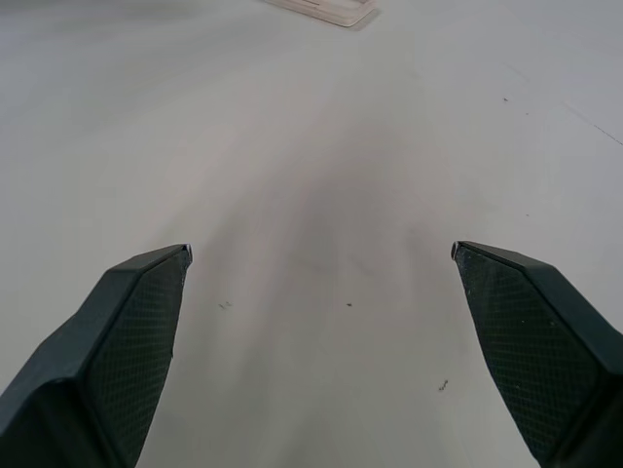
Between the spot at pixel column 407, row 213 and the spot at pixel column 317, row 293, how far is it?
A: 1 inch
B: 2 inches
Answer:
B
what is distance of the spot at pixel column 407, row 213 to the camera
A: 12 inches
B: 23 inches
C: 6 inches
Answer:
C
What's the depth of the spot at pixel column 393, row 223 in this frame?
A: 3 inches
B: 4 inches
C: 9 inches
D: 6 inches
Answer:
D
Which has the lower depth value, the spot at pixel column 350, row 189 or the spot at pixel column 170, row 325?
A: the spot at pixel column 350, row 189
B: the spot at pixel column 170, row 325
Answer:
B
Let me know the depth of the spot at pixel column 241, row 226.
A: 6 inches
B: 3 inches
Answer:
A
How far off is the spot at pixel column 74, row 383 from whoever took this picture?
A: 5 inches
B: 3 inches
C: 2 inches
D: 1 inch
Answer:
C
